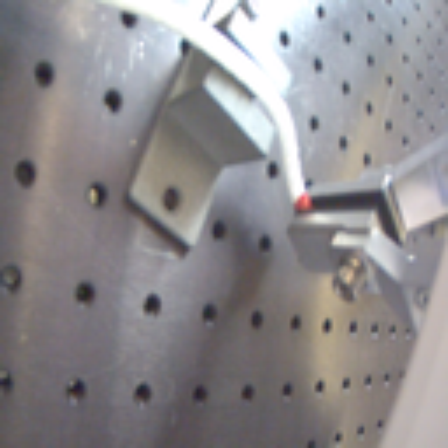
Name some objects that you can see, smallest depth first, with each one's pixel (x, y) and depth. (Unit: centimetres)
- white cable: [208, 40]; 10.1 cm
- metal screw: [12, 274]; 11.1 cm
- gray metal bracket: [208, 124]; 12.3 cm

